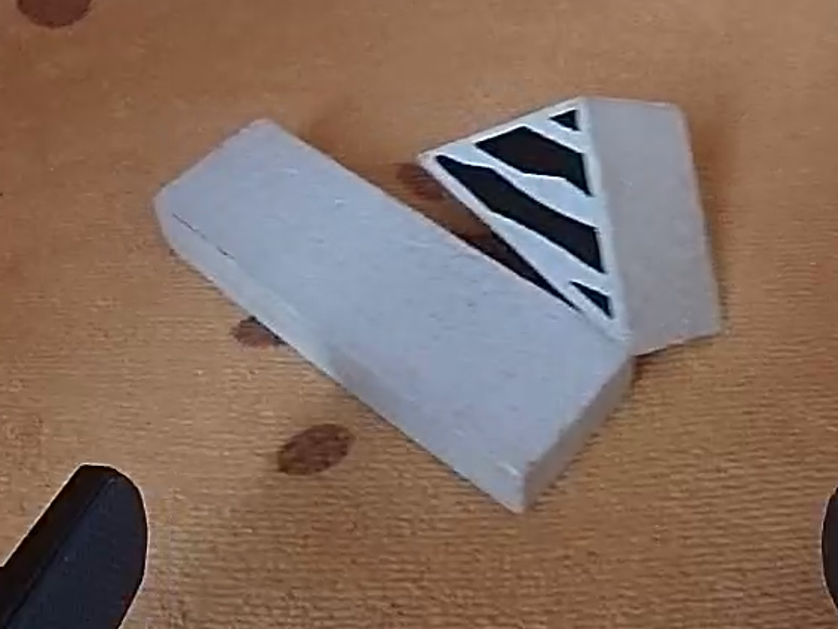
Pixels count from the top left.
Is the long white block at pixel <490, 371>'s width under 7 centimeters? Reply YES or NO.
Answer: YES
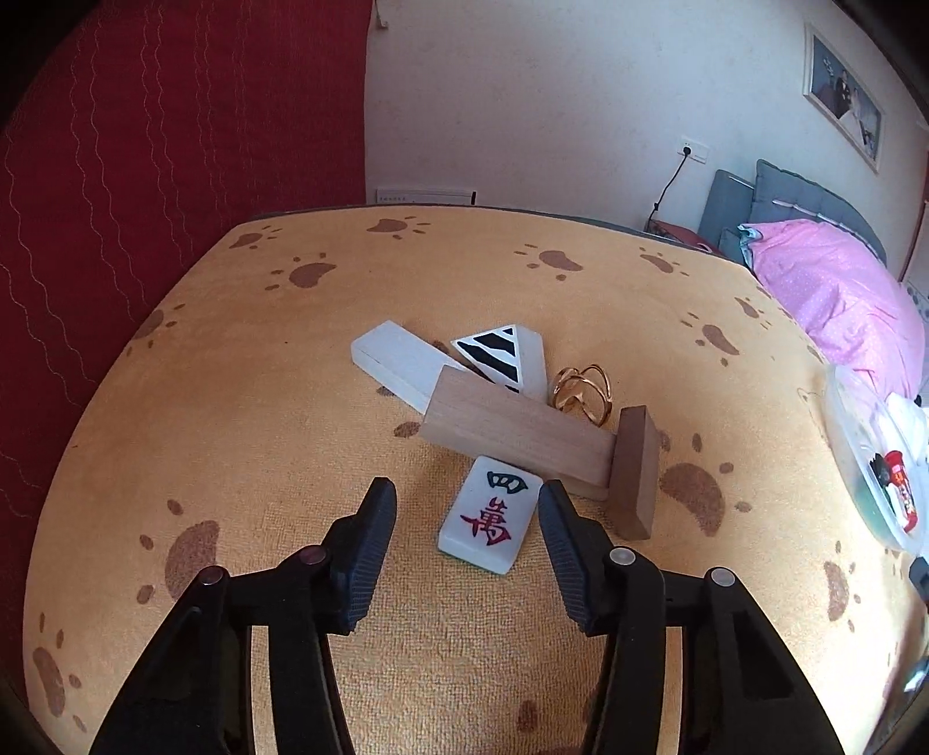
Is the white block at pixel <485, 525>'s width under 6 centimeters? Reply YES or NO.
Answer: YES
